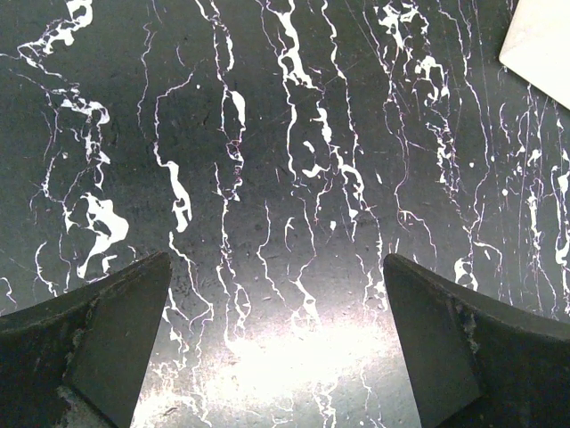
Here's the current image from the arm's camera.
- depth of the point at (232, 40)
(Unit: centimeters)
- Somewhere near 26.9 cm.
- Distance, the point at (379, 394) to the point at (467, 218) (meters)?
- About 0.182 m apart.
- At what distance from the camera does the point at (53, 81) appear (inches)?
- Approximately 9.3 in.
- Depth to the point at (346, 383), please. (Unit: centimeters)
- Approximately 30.0 cm.
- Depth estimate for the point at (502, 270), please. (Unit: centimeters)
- Looks like 34.5 cm.
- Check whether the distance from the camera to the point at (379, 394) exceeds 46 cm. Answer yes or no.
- no
